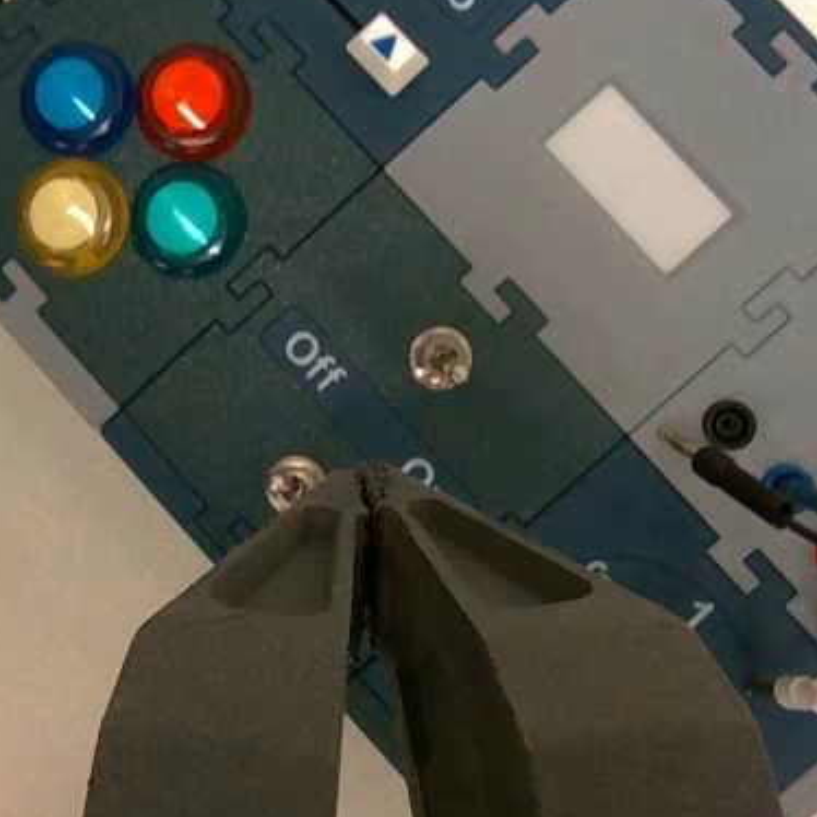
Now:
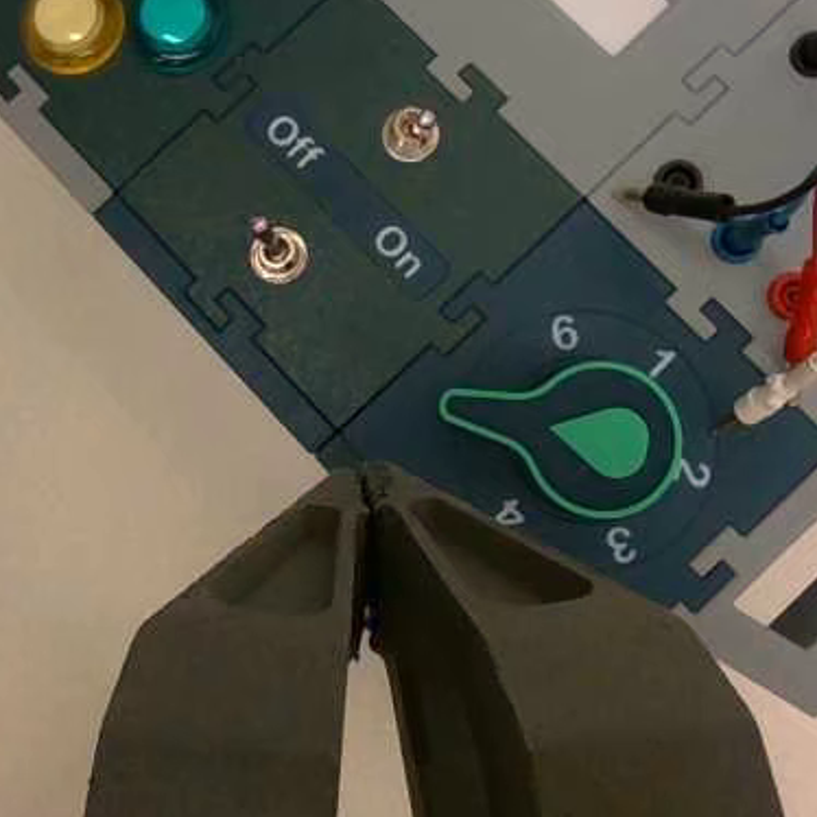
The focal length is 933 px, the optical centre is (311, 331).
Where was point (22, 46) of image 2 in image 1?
[17, 239]
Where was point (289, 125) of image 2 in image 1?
[309, 342]
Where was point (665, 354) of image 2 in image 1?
[702, 606]
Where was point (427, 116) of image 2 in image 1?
[459, 339]
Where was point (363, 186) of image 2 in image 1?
[388, 413]
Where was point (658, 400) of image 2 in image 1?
hidden
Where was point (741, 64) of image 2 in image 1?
[808, 290]
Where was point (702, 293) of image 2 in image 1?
[747, 544]
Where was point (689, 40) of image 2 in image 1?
[752, 260]
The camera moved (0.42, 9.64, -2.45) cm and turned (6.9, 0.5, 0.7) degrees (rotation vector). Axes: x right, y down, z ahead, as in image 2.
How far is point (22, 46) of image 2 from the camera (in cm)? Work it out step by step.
Same point in image 1: (17, 239)
Lens distortion: small
With the camera's turn undone = (17, 239) rotated by (-6.9, -0.5, -0.7) degrees = (9, 355)
Disparity in y = 355 - 46 = 309 px
Pixels from centre = 355 - 331 = 24 px
Depth = (focal length · move down - pixels from centre · move ahead) / disparity = (933 · 9.64 - 24 · (-2.45)) / 309 = (8994.12 - (-58.8)) / 309 = 9052.92 / 309 = 29.3 cm
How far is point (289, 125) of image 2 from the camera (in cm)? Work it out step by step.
Same point in image 1: (309, 342)
Lens distortion: small
With the camera's turn undone = (309, 342) rotated by (-6.9, -0.5, -0.7) degrees = (302, 455)
Disparity in y = 455 - 125 = 330 px
Pixels from centre = 455 - 331 = 124 px
Depth = (focal length · move down - pixels from centre · move ahead) / disparity = (933 · 9.64 - 124 · (-2.45)) / 330 = (8994.12 - (-303.8)) / 330 = 9297.92 / 330 = 28.2 cm
